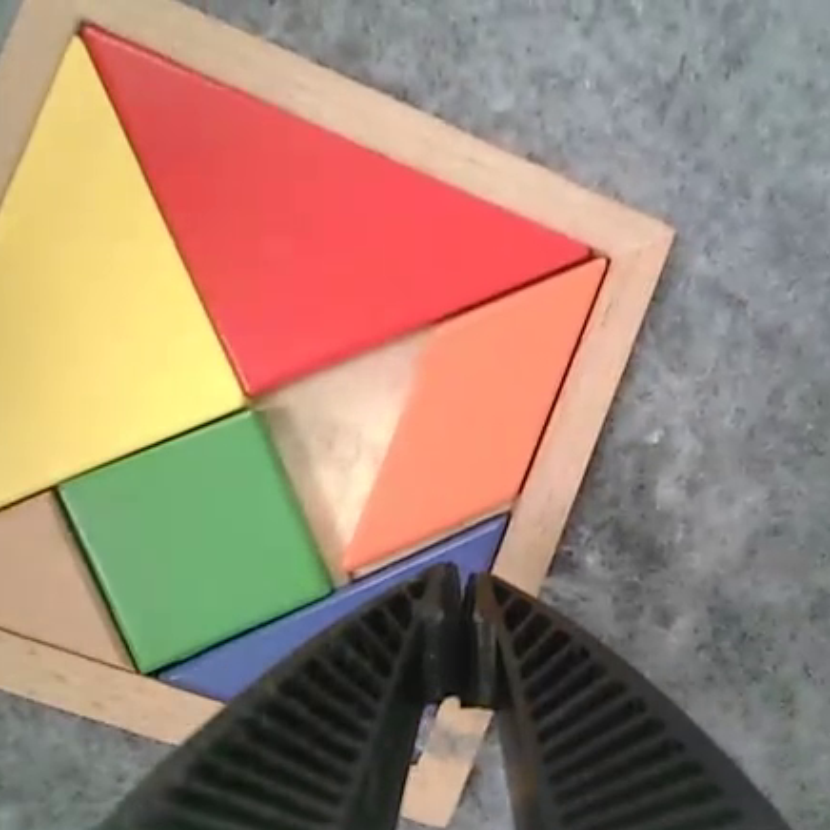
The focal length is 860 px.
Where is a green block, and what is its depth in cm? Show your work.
Location: (191, 528)
Edge pixels: (100, 582), (293, 495)
Size in pixels = sqrt((293 - 100)^2 + (582 - 495)^2) = 212 px
Physical size ≈ 3.5 cm
Depth = focal length * physical size / size in pixels = 860 * 3.5 / 212 = 14.2 cm
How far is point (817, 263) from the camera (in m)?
0.178
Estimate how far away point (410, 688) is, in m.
0.110
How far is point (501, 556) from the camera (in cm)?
16.0
